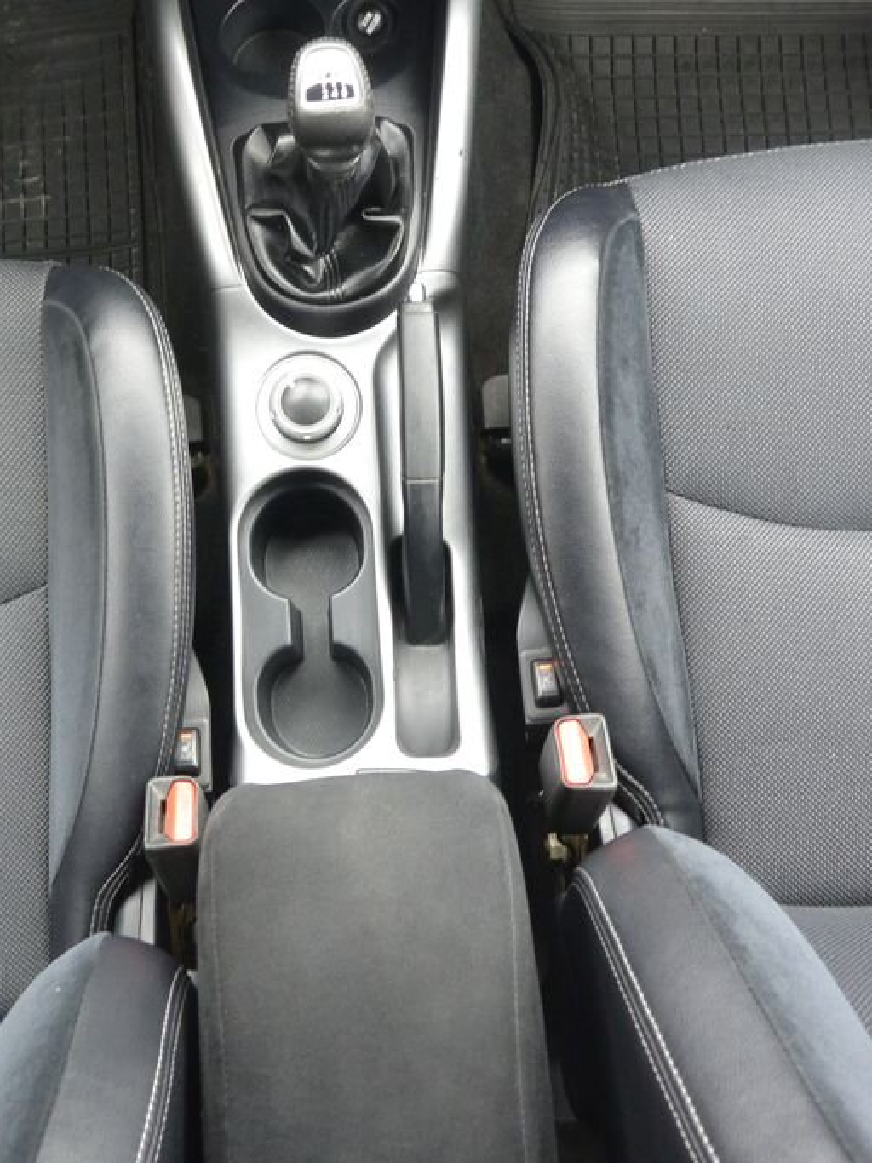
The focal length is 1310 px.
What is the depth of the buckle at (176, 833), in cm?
81.1
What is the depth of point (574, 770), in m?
0.790
